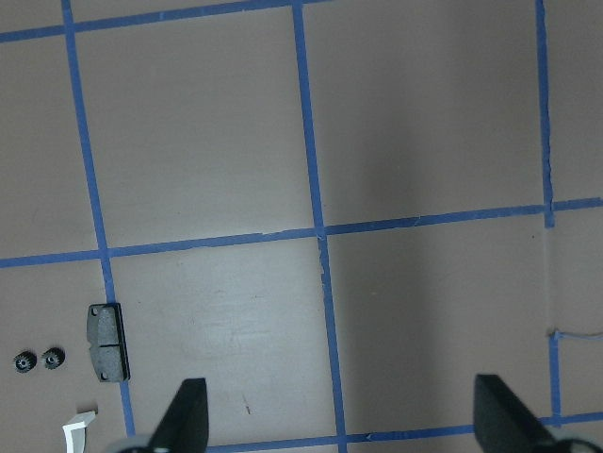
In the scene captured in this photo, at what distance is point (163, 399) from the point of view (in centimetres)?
49.8

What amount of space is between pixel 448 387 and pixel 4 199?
53.3cm

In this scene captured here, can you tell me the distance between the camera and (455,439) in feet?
1.62

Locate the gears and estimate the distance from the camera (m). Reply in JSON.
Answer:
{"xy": [56, 357], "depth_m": 0.487}

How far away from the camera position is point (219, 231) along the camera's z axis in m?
0.47

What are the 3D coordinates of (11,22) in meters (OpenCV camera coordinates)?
(-0.307, -0.216, 0.455)

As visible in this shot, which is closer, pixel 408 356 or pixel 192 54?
pixel 192 54

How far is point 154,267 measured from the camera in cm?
48.1

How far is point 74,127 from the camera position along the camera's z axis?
466mm

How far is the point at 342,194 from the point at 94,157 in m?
0.27

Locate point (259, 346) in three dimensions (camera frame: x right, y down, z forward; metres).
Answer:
(-0.050, 0.132, 0.488)

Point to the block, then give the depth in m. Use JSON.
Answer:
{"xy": [106, 342], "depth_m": 0.481}

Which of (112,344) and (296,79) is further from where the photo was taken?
(112,344)

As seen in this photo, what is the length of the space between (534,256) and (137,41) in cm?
47.6

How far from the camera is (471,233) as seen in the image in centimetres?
46.7

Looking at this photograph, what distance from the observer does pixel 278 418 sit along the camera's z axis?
497 mm

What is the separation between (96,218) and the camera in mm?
476

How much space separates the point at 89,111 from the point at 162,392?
12.55 inches
